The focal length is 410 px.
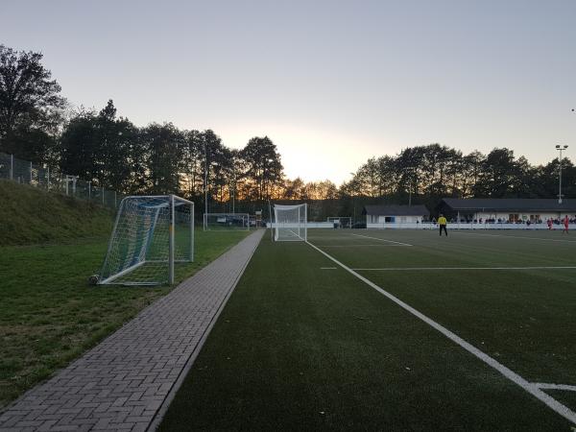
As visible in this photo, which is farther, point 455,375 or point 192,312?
point 192,312

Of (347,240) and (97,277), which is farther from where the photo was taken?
(347,240)

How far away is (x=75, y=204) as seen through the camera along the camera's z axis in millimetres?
31047

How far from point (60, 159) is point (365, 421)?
59.2 meters

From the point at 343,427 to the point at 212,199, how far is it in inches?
2938

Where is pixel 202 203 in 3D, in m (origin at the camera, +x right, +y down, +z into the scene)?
(-15.05, -2.27, 71.75)

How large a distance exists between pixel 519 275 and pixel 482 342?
7.31 metres

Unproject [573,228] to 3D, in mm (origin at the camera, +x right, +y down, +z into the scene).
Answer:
(38912, 1635, 55812)

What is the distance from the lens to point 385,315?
21.9 ft

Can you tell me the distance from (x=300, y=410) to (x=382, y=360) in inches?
59.8

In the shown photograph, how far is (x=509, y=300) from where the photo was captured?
7895mm

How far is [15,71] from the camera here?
49.0 metres

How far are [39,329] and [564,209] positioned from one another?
80472 millimetres

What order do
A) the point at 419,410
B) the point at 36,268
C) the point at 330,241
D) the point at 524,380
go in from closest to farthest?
the point at 419,410 → the point at 524,380 → the point at 36,268 → the point at 330,241

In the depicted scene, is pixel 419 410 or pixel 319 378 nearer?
pixel 419 410

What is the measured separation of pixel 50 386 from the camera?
3.87 metres

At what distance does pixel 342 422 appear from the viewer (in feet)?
10.3

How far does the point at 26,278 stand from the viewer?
407 inches

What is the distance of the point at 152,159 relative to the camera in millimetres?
65250

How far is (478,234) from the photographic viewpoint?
39.2m

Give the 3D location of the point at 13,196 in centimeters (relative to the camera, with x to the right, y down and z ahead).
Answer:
(-1684, -121, 2517)

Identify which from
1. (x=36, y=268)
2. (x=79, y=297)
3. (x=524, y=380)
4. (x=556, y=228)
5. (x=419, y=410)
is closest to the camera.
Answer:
(x=419, y=410)

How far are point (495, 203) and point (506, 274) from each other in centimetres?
6827
